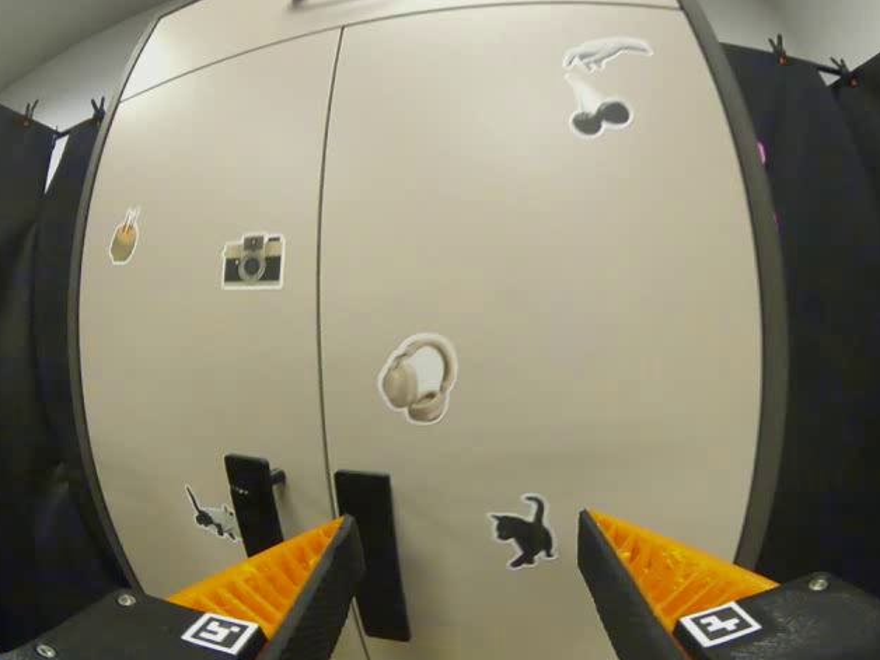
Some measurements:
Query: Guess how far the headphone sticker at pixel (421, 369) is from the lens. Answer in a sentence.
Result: The distance from the camera to the headphone sticker at pixel (421, 369) comes out to 0.255 meters.
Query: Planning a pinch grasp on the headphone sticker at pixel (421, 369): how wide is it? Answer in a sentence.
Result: A gripper closing on the headphone sticker at pixel (421, 369) needs an opening of about 0.044 meters.
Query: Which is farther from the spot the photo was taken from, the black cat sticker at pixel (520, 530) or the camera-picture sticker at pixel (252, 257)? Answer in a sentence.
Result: Measured from the camera, the farther of the black cat sticker at pixel (520, 530) and the camera-picture sticker at pixel (252, 257) is the camera-picture sticker.
